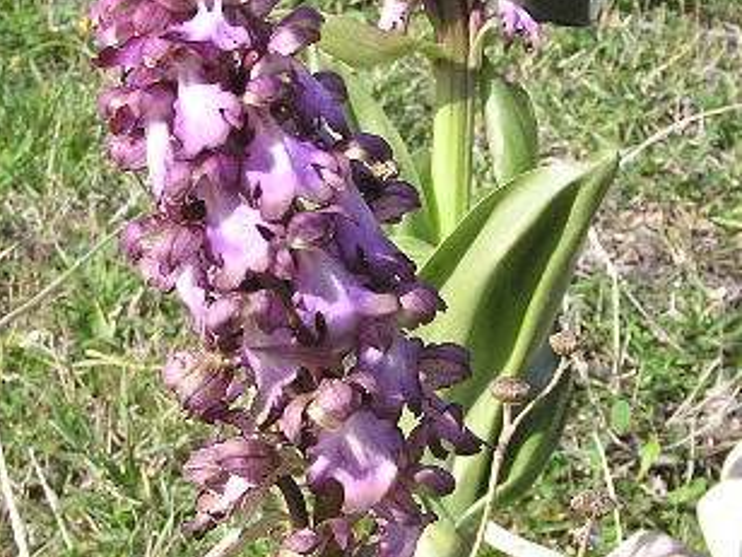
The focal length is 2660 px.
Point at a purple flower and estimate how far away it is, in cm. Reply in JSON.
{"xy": [273, 266], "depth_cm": 62.3}
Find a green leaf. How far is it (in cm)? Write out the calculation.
Pixel: (509, 288)
Edge pixels: (451, 514), (552, 167)
Size in pixels = sqrt((552 - 451)^2 + (514 - 167)^2) = 361 px
Actual size ≈ 12.3 cm
Depth = focal length * actual size / size in pixels = 2660 * 12.3 / 361 = 90.6 cm
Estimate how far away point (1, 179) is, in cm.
126.0
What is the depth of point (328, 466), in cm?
64.3
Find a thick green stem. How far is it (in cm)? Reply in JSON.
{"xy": [454, 107], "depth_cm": 94.5}
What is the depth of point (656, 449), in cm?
108.0
